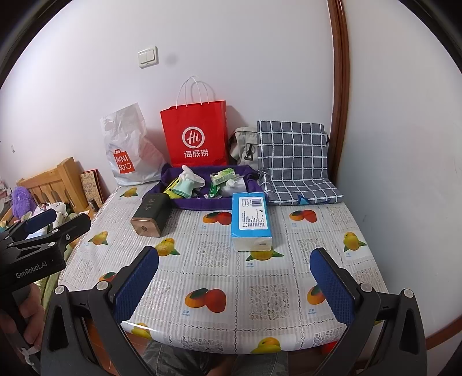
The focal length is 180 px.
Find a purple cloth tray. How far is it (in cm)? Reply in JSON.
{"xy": [170, 174], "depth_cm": 68.3}
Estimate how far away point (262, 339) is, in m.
0.240
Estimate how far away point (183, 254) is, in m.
0.405
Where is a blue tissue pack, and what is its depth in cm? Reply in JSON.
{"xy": [251, 231], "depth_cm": 38.2}
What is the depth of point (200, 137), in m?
0.619
